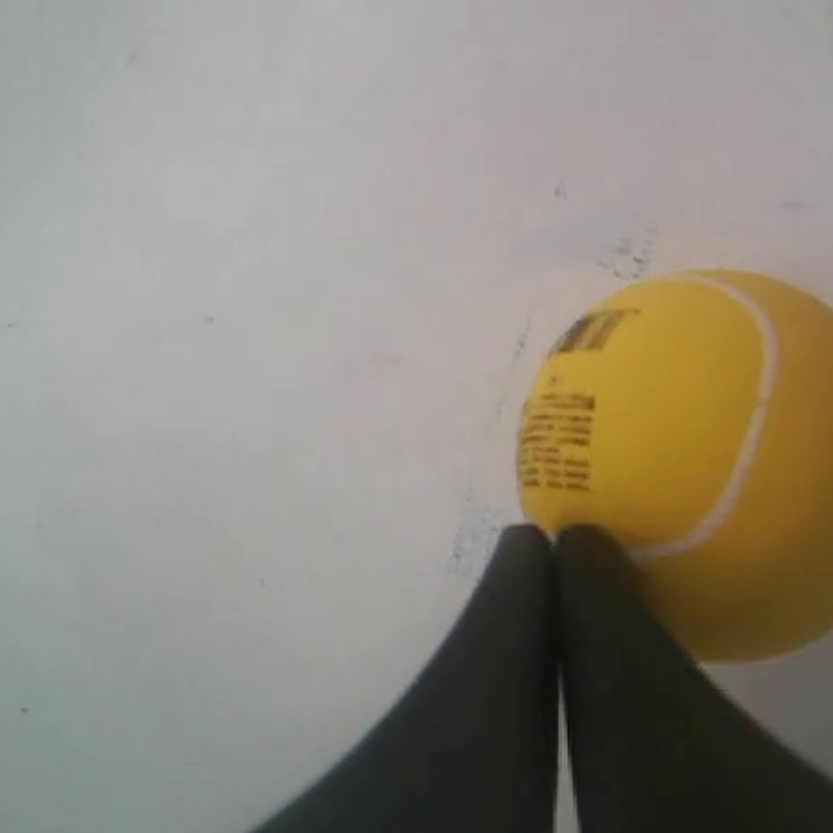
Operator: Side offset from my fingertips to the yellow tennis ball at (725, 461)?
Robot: Right by 2.4 centimetres
